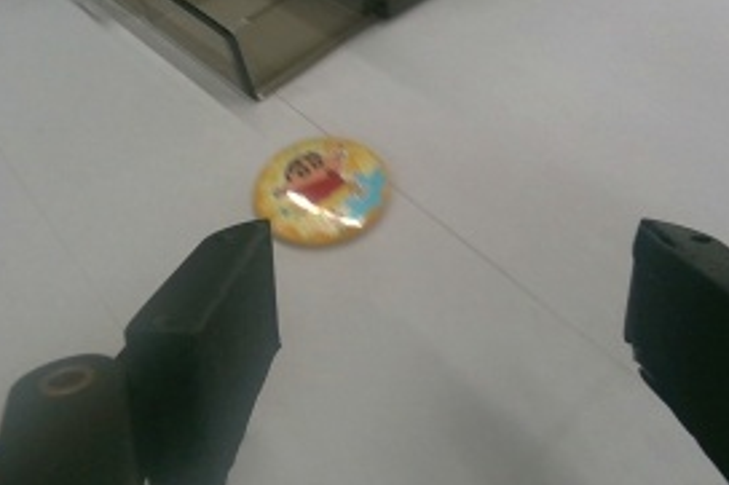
Is the round cartoon badge at column 320, row 183's width under 2.2 cm? Answer: nope
How far back from the lens is the round cartoon badge at column 320, row 183? Answer: about 18.8 cm
